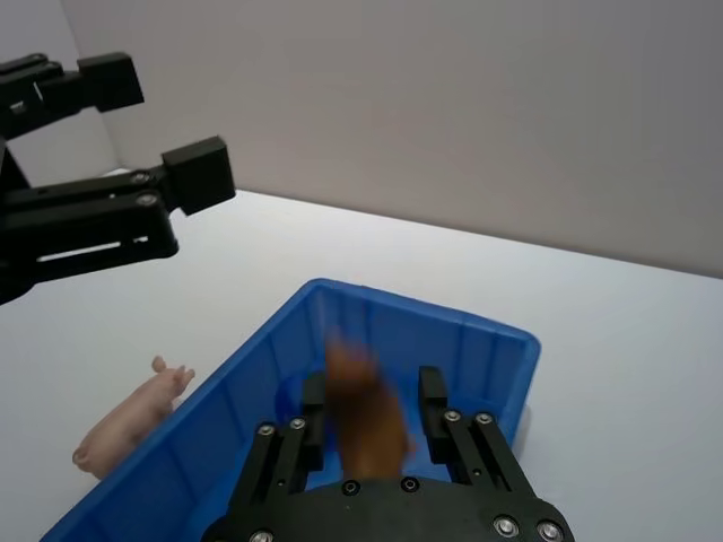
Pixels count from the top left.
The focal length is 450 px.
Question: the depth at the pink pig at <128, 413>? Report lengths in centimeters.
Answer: ~29.0 centimeters.

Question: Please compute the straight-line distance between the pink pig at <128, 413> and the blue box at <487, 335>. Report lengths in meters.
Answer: ~0.244 meters.

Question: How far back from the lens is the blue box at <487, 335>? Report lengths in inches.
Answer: ~11.9 inches.

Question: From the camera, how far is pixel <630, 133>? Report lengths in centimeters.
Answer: ~43.1 centimeters.

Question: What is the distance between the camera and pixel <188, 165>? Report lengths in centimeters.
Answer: ~12.9 centimeters.

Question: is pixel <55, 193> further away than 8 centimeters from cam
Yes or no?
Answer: Yes.

